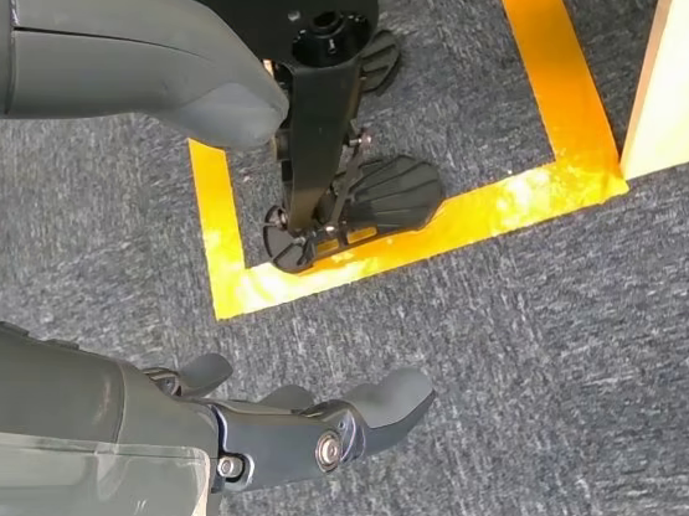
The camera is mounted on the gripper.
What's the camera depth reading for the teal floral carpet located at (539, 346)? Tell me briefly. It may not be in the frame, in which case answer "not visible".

not visible

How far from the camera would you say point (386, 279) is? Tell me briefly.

Around 67.2 centimeters.

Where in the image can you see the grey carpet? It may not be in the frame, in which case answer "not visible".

(569, 359)

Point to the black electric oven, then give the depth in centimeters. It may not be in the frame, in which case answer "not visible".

not visible

